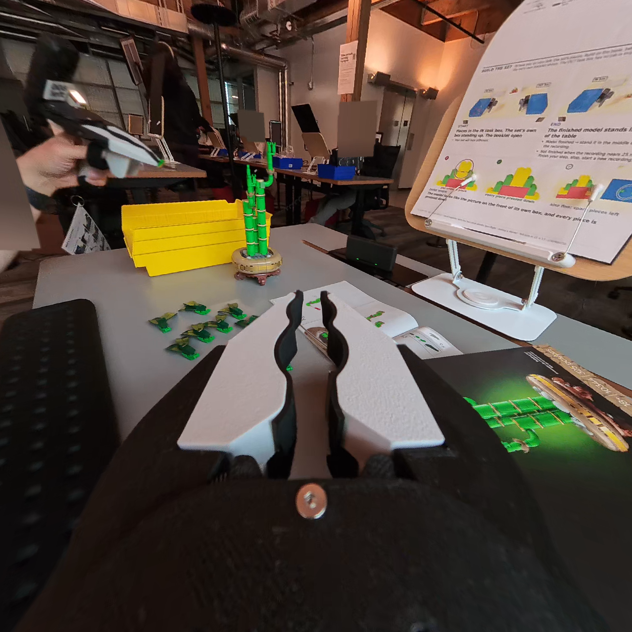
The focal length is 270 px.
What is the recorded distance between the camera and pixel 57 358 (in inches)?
11.87

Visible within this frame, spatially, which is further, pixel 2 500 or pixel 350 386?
pixel 2 500

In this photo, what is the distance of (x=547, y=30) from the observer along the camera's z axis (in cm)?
37.1

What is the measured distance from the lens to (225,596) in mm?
40

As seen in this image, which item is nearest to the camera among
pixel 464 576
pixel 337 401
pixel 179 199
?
pixel 464 576

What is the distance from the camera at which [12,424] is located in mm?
233

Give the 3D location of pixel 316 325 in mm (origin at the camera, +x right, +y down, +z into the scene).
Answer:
(1, 15, 423)

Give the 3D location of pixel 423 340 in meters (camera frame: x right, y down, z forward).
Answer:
(0.158, 0.037, 0.391)

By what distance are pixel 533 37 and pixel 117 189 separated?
1.999 meters

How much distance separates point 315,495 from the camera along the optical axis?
2.05 inches

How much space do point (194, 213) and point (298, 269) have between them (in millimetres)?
335

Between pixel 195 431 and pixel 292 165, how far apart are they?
3.306 m

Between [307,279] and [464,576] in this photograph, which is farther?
[307,279]

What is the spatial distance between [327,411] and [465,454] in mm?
233

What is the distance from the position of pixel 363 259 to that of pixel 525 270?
2.888 m

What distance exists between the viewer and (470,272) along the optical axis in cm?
257.6

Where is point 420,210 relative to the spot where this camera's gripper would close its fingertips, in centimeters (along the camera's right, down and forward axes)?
(19.2, -17.9, 32.9)

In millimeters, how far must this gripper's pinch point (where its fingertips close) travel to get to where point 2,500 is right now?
261

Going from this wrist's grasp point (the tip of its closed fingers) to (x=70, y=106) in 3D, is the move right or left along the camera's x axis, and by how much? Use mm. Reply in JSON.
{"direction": "left", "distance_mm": 385}

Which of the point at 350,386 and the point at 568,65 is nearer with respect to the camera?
the point at 350,386

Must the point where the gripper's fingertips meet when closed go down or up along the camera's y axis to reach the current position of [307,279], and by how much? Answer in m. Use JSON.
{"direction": "up", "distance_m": 0.064}

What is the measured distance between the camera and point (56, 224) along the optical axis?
2113 millimetres

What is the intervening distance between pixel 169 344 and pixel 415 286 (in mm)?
464

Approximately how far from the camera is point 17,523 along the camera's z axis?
0.573 feet

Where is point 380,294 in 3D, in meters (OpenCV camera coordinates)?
(0.127, -0.042, 0.527)

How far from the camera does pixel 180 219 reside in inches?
27.05

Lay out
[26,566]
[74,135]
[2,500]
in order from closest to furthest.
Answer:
1. [26,566]
2. [2,500]
3. [74,135]
